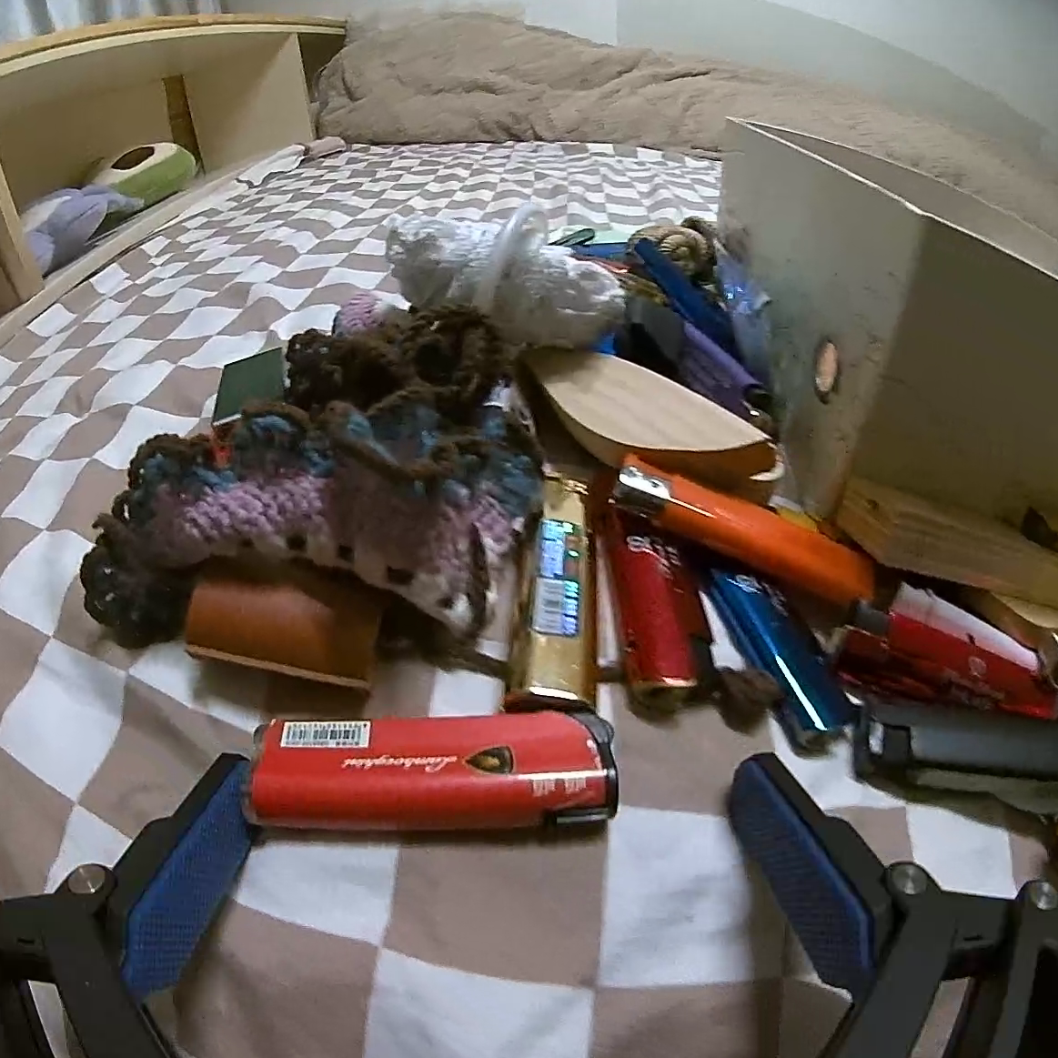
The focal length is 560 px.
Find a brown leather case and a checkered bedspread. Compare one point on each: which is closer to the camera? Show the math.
Brown leather case: pixel (281, 626), depth ≈ 11.5 cm
Checkered bedspread: pixel (499, 1005), depth ≈ 8.1 cm
Depths: 8.1 < 11.5
Closer to the camera: checkered bedspread
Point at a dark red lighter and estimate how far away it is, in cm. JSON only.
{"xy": [649, 603], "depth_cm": 13.2}
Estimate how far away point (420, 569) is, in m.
0.12
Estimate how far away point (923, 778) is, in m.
0.10
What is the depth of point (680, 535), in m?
0.15
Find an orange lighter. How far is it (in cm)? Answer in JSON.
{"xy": [750, 530], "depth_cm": 13.8}
